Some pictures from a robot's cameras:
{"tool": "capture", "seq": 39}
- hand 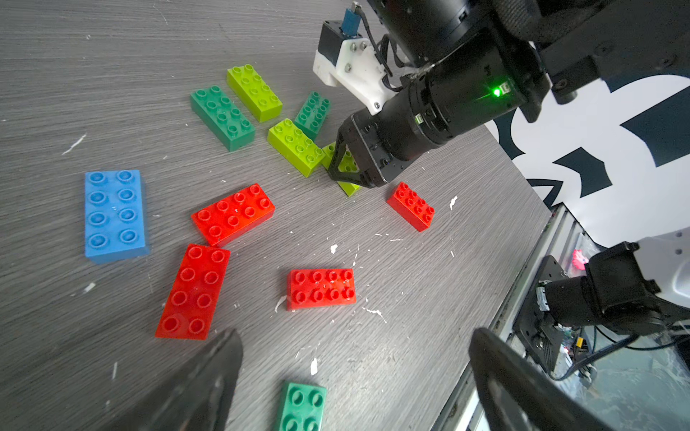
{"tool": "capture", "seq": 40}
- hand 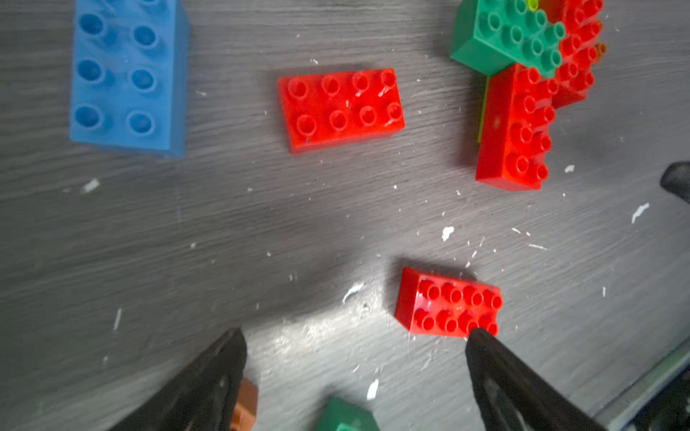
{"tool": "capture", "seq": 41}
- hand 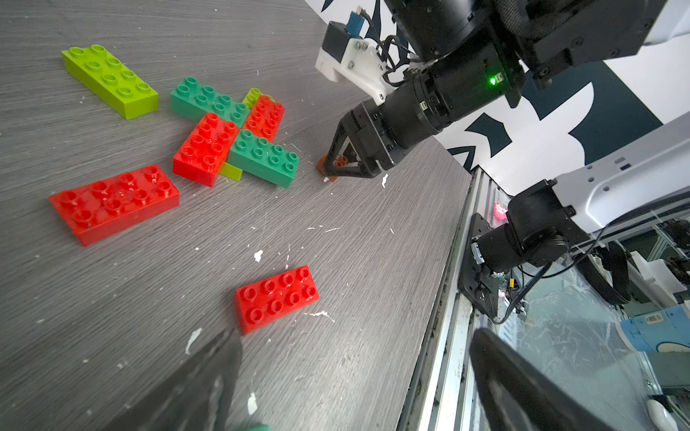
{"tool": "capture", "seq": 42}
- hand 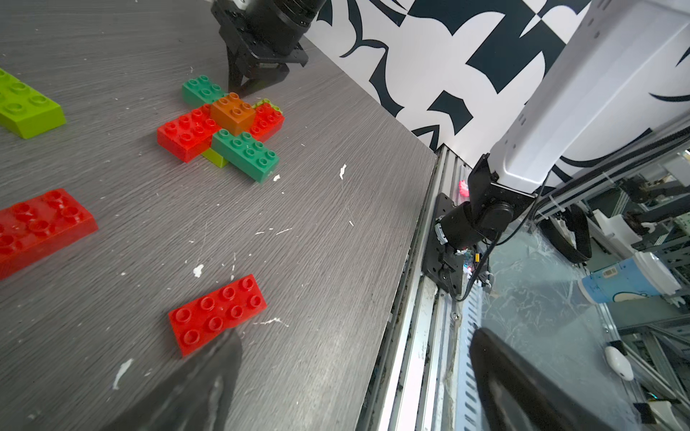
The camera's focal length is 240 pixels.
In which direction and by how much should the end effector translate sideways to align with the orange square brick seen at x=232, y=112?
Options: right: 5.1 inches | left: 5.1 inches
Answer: left: 5.1 inches
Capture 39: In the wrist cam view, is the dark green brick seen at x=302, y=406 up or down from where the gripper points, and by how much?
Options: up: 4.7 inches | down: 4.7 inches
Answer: down: 4.7 inches
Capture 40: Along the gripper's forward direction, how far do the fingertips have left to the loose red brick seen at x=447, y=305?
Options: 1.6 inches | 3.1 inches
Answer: 1.6 inches
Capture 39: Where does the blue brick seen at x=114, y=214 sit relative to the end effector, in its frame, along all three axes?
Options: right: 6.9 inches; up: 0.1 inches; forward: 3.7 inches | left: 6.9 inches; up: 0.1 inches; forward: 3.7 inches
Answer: left: 6.9 inches; up: 0.1 inches; forward: 3.7 inches
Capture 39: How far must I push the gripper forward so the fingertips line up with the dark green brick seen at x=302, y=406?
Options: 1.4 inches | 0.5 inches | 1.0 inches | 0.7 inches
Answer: 1.4 inches
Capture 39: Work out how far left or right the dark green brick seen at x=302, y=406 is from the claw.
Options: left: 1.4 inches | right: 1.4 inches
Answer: left: 1.4 inches
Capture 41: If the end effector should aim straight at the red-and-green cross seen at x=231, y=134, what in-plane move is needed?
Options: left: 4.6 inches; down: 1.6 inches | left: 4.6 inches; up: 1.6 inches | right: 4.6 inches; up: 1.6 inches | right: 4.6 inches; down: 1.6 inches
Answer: left: 4.6 inches; up: 1.6 inches
